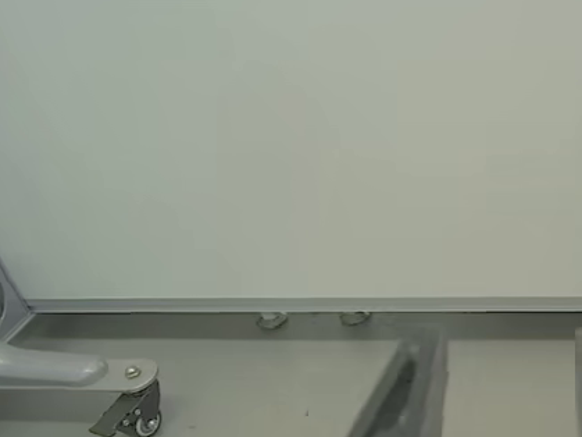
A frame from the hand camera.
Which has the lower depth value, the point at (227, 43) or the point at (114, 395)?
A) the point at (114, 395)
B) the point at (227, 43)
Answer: B
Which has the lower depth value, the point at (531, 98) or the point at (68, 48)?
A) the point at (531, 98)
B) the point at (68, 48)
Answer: A
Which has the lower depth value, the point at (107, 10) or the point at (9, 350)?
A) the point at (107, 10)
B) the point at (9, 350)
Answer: A
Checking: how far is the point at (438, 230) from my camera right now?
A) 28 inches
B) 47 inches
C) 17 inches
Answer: A
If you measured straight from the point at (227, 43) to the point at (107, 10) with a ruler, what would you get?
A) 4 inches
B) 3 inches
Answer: A
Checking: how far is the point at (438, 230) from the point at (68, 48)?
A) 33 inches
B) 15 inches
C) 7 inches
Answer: B
